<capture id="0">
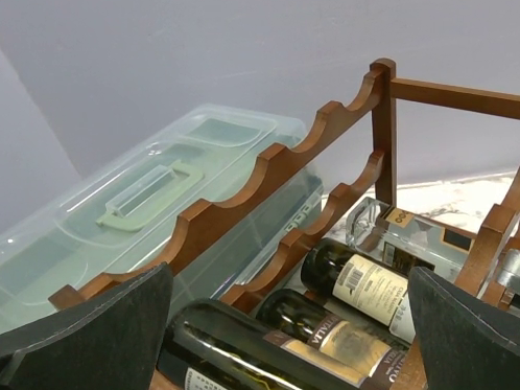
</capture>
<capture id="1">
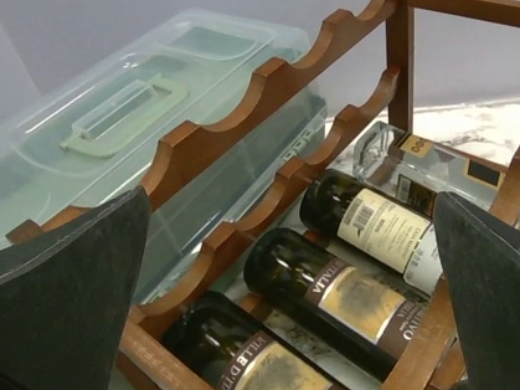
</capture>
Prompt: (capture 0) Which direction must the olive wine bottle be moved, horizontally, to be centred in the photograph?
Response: left

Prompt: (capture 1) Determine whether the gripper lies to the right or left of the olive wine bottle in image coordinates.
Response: left

